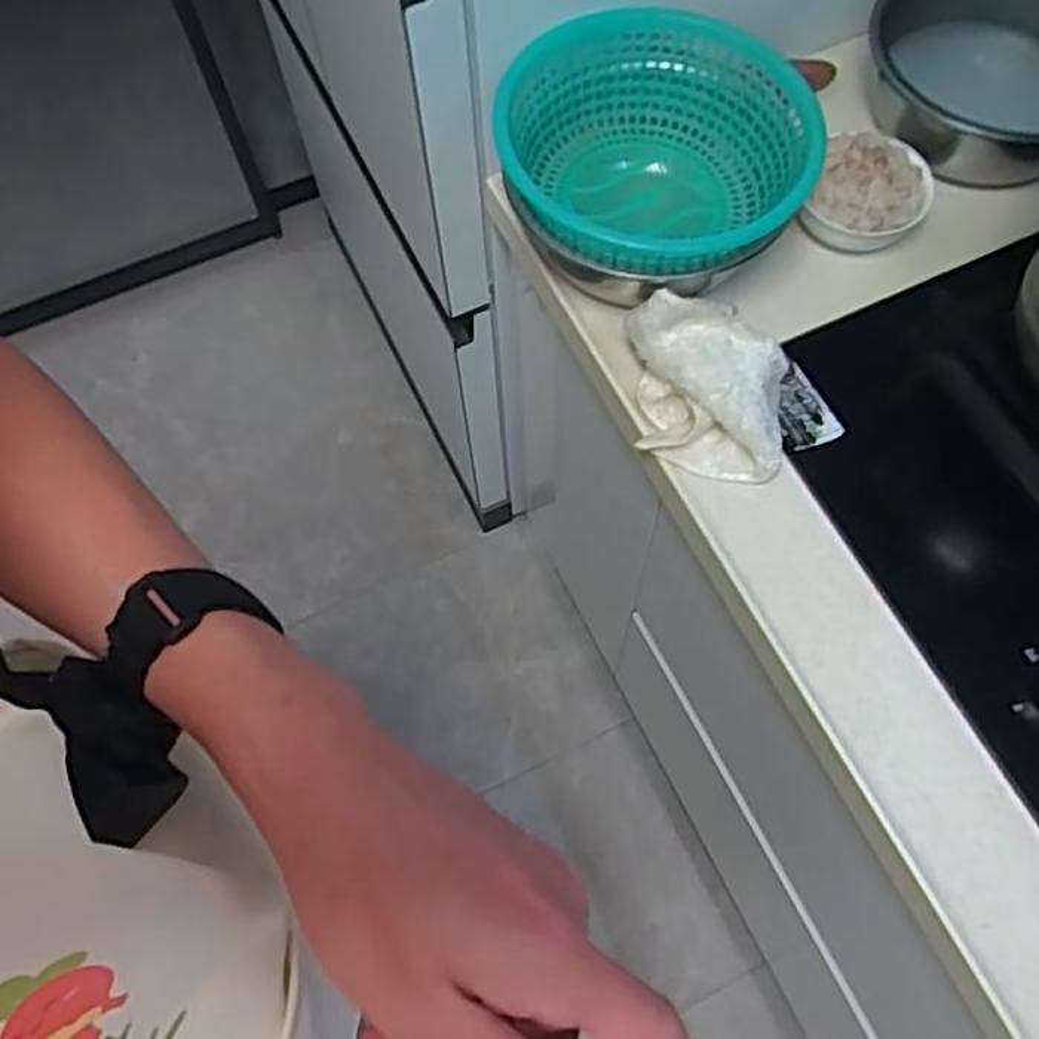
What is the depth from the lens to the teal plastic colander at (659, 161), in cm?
75.3
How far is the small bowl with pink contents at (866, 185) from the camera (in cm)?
79.5
